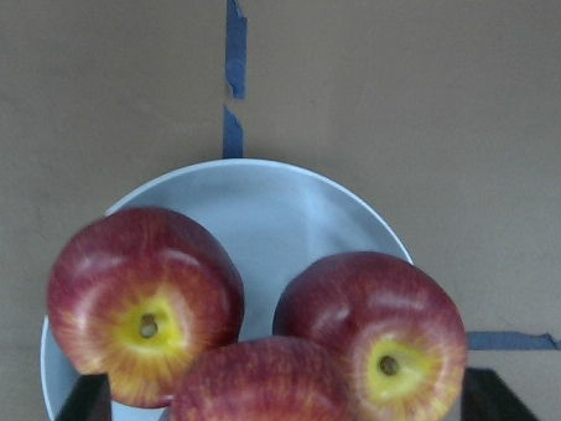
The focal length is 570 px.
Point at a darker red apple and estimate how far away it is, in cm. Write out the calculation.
Position in the image: (260, 405)
Edges: (172, 404), (349, 404)
Apparent span = 349 - 172 = 177 px
Real span ≈ 5.2 cm
Distance from the camera = focal length * real span / apparent span = 570 * 5.2 / 177 = 16.7 cm
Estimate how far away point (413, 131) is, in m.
0.281
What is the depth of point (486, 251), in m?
0.290
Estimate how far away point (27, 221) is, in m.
0.268
